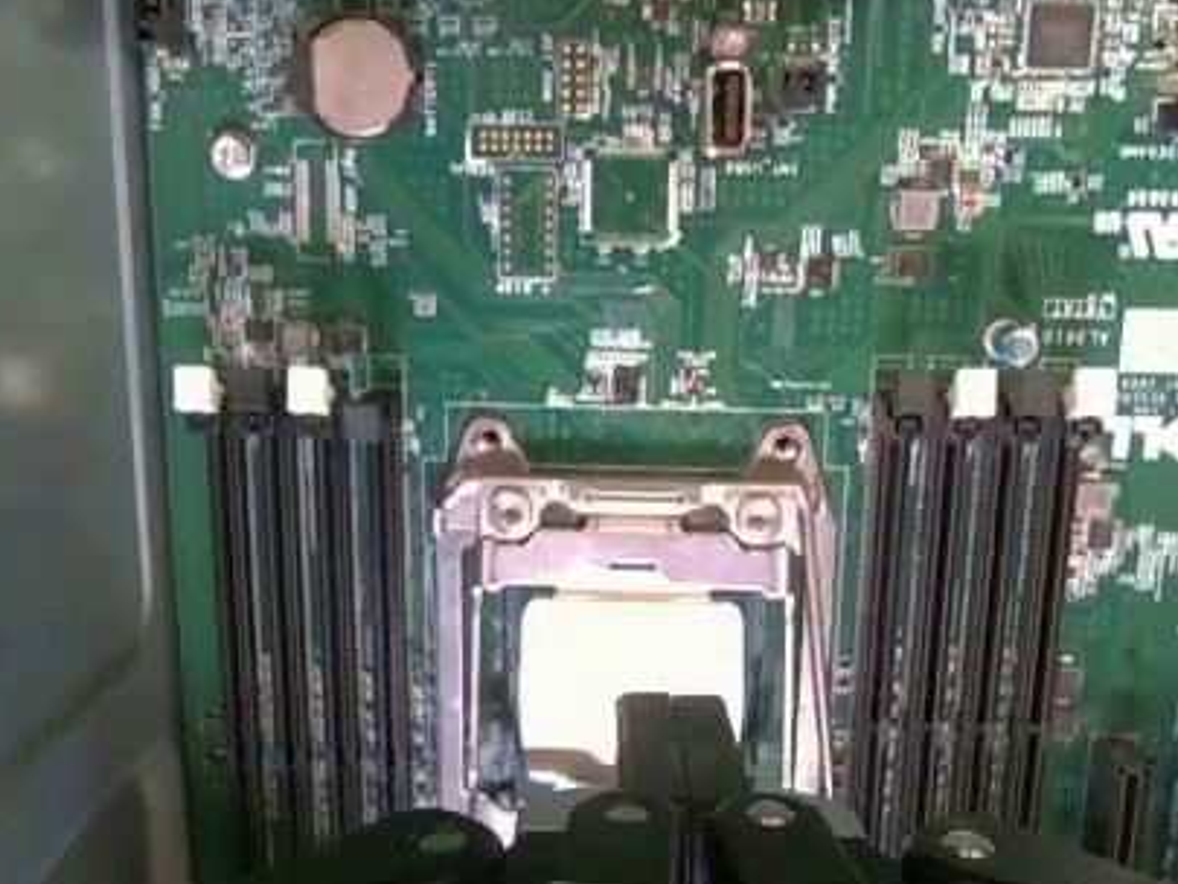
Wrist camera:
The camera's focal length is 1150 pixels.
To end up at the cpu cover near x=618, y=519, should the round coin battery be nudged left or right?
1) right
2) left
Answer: 1
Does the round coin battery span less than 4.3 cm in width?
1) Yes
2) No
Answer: 1
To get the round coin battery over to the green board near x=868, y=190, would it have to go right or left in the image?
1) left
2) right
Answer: 2
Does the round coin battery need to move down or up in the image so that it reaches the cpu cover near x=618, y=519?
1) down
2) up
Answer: 1
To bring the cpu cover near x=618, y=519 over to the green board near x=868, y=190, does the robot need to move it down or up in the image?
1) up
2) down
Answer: 1
